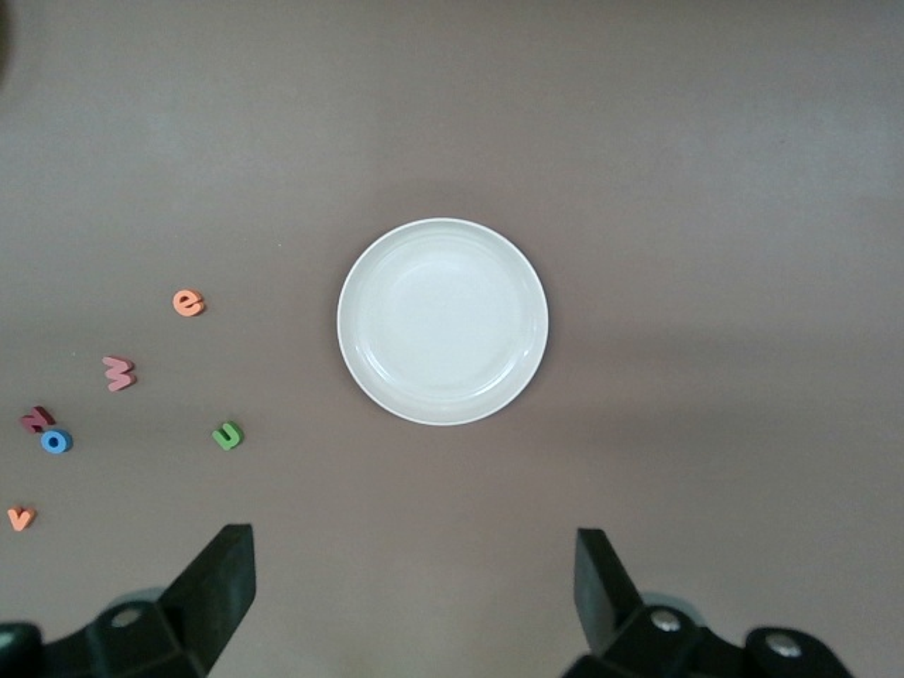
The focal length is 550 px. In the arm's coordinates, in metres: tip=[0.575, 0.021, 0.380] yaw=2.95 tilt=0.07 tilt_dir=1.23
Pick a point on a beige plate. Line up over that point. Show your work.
Beige plate: at (442, 319)
Going straight down, the gripper lands at: (444, 330)
Offset right in the picture ≈ -0.002 m
Offset up in the picture ≈ 0.010 m
Picture right, in the arm's axes = (cos(yaw), sin(yaw)) = (cos(2.95), sin(2.95)) = (-0.982, 0.190)
Picture up, in the arm's axes = (-sin(yaw), cos(yaw)) = (-0.190, -0.982)
Move = offset right × picture right + offset up × picture up = -0.002 × (-0.982, 0.190) + 0.010 × (-0.190, -0.982) = (0.000, -0.010) m
Goal = tip + move = (0.575, 0.021) + (0.000, -0.010) = (0.575, 0.011) m
Distance to move = √(0.000² + (-0.010)²) = 0.010 m
Lined up to begin with (within 0.02 m)? 0.010 < 0.02, so yes
